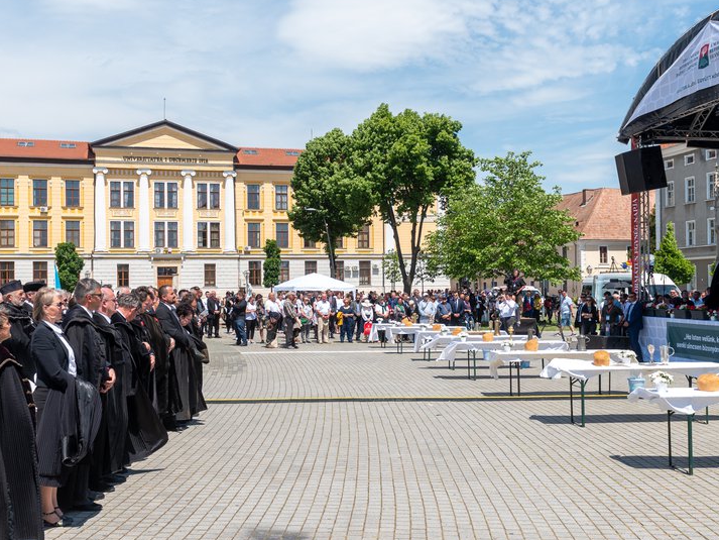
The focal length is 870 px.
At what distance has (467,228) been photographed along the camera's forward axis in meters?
45.1

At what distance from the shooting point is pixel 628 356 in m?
11.7

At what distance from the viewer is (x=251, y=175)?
72480 mm

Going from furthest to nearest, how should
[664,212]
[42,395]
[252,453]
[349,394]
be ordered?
[664,212]
[349,394]
[252,453]
[42,395]

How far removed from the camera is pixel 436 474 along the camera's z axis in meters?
8.47

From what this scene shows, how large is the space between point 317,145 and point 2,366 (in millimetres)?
51416

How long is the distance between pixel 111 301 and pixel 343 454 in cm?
310

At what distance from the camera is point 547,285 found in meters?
57.4

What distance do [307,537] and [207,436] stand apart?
503 centimetres

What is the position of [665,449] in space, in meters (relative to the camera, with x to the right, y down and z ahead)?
(3.42, 2.01, 9.87)

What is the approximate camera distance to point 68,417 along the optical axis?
6615 millimetres

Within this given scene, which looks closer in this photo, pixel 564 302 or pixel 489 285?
pixel 564 302

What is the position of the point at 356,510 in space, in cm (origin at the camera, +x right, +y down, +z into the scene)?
(-3, 196, 708)

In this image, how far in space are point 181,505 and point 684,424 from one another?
7.33 metres

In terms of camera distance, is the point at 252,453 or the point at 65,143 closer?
the point at 252,453

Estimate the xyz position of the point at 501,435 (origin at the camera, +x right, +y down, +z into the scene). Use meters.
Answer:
(1.76, 2.06, 10.86)

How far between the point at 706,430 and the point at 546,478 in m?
3.98

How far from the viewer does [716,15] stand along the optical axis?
16976 mm

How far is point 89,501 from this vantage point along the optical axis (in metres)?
7.29

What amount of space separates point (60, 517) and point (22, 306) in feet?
9.06

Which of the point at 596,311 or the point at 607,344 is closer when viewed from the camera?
the point at 607,344

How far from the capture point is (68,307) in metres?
9.02

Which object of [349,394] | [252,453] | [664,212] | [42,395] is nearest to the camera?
[42,395]
